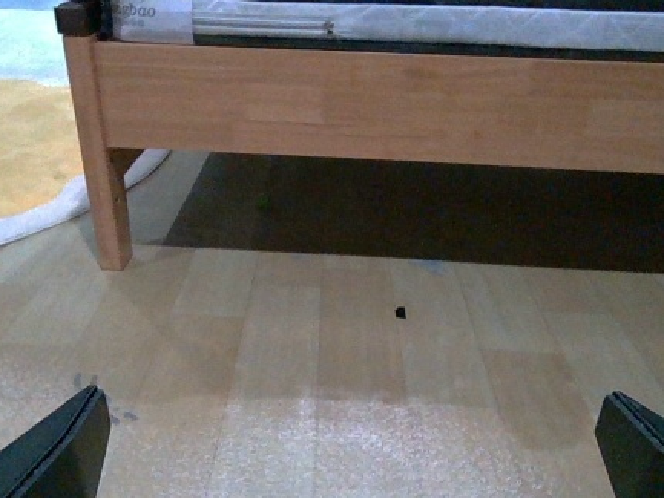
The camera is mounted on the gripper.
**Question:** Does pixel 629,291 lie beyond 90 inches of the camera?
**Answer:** No.

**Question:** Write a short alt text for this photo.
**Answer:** A low view across a light wood-look floor toward a wooden bed frame, with a small black speck on the floor.

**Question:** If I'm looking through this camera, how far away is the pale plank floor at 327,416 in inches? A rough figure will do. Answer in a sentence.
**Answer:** The depth at the pale plank floor at 327,416 is 32 inches.

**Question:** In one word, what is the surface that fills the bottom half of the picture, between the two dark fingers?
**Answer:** Floor

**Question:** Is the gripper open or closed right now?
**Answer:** It is open.

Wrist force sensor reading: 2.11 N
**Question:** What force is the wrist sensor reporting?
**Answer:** The wrist sensor is reporting a force of 2.11 N.

